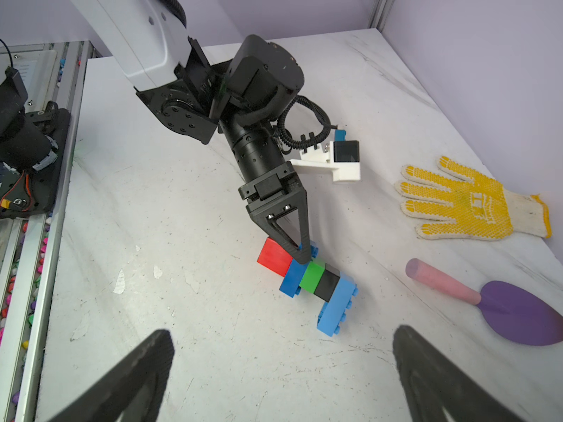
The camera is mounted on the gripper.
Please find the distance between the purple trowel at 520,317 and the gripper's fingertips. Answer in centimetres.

Approximately 39.0 centimetres.

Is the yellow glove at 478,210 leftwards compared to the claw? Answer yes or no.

No.

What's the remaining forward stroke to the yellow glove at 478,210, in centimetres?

Approximately 28.5 centimetres.

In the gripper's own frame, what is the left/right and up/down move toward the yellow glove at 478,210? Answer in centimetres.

Right by 32.1 centimetres, then down by 9.1 centimetres.

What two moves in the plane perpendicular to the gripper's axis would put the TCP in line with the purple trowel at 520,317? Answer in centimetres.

Right by 31.2 centimetres, then down by 17.3 centimetres.

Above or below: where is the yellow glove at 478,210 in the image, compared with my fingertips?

Above.

